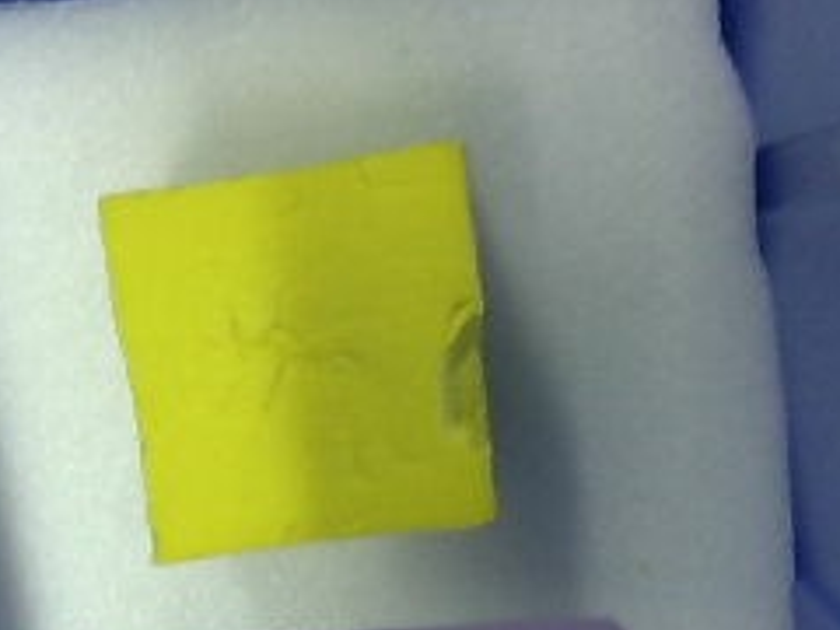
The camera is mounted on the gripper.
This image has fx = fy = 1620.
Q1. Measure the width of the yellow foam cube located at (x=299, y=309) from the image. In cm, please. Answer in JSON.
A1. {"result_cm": 5.7}

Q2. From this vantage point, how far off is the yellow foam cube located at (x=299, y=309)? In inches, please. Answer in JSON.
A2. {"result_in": 10.2}

